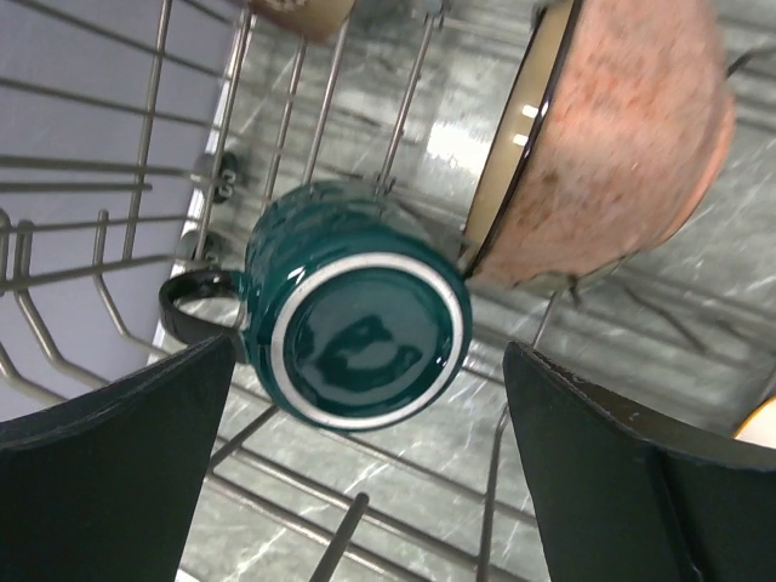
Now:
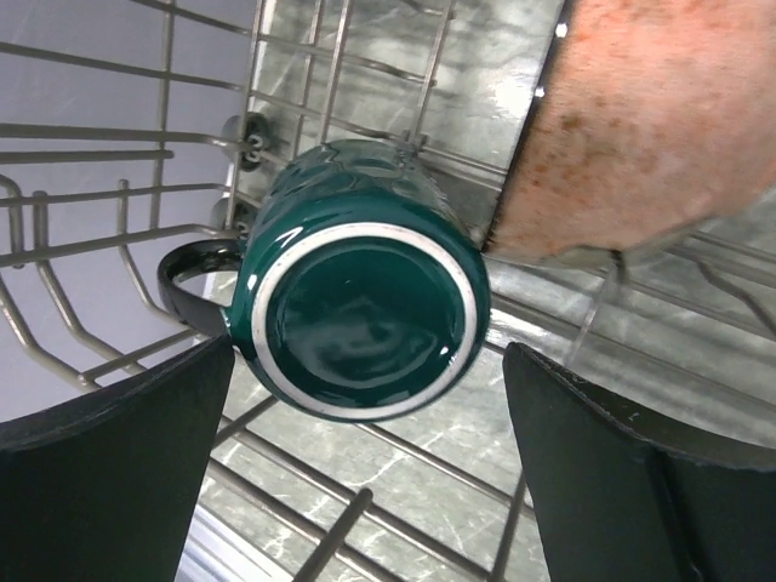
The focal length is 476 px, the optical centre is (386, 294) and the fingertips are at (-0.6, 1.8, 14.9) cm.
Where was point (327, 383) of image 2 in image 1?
[331, 395]
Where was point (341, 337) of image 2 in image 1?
[346, 353]
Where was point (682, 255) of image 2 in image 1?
[611, 281]
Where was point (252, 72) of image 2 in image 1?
[225, 112]
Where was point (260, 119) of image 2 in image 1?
[230, 156]
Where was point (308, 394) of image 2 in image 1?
[315, 405]
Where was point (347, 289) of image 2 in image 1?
[354, 311]
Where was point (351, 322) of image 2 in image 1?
[356, 340]
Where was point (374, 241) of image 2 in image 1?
[382, 270]
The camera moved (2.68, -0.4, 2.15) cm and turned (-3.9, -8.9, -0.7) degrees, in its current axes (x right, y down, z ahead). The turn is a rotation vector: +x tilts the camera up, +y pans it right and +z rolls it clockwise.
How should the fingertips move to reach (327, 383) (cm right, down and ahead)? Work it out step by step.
Same point in image 1: (331, 395)
Lens distortion: small
With the camera's turn undone = (331, 395) rotated by (3.9, 8.9, 0.7) degrees = (404, 361)
Parallax in x = 404 - 327 = 77 px
Pixels from centre = 404 - 386 = 18 px
Depth = (focal length × move right - pixels from centre × move ahead) / parallax = (476 × 2.68 - 18 × 2.15) / 77 = (1275.68 - 38.7) / 77 = 1236.98 / 77 = 16.1 cm
Right of the camera = (x - centre x) × depth / focal length = (327 - 386) × 16.1 / 476 = -2.0 cm
Down from the camera = (y - centre y) × depth / focal length = (383 - 294) × 16.1 / 476 = 3.0 cm
From the fingertips = (right, down, depth) - fingertips = (-2.0, 3.0, 16.1) - (-0.6, 1.8, 14.9) = (-1.4, 1.2, 1.2) cm
Between the fingers? maybe
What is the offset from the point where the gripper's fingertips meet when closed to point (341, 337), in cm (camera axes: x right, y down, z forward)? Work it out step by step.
Same point in image 1: (346, 353)
Lens distortion: small
With the camera's turn undone = (346, 353) rotated by (3.9, 8.9, 0.7) degrees = (420, 320)
Parallax in x = 420 - 341 = 79 px
Pixels from centre = 420 - 386 = 34 px
Depth = (focal length × move right - pixels from centre × move ahead) / parallax = (476 × 2.68 - 34 × 2.15) / 79 = (1275.68 - 73.1) / 79 = 1202.58 / 79 = 15.2 cm
Right of the camera = (x - centre x) × depth / focal length = (341 - 386) × 15.2 / 476 = -1.4 cm
Down from the camera = (y - centre y) × depth / focal length = (337 - 294) × 15.2 / 476 = 1.4 cm
From the fingertips = (right, down, depth) - fingertips = (-1.4, 1.4, 15.2) - (-0.6, 1.8, 14.9) = (-0.8, -0.4, 0.3) cm
Between the fingers? maybe
